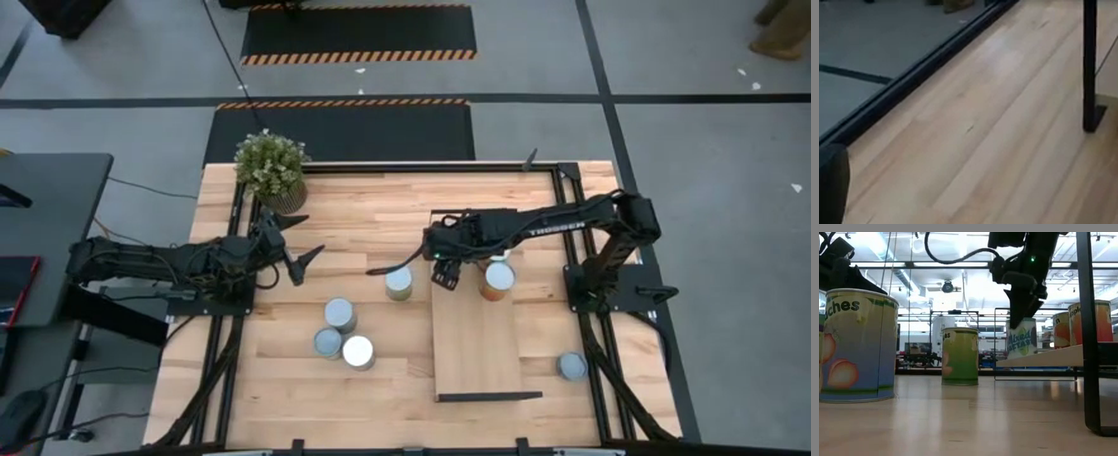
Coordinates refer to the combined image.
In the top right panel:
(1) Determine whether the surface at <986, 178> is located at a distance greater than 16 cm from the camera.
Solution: Yes
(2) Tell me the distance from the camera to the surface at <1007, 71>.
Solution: About 54.0 cm
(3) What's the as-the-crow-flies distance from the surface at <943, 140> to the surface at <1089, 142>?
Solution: About 14.5 cm
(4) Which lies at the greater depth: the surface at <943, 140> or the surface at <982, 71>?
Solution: The surface at <982, 71>
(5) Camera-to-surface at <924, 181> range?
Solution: About 38.7 cm
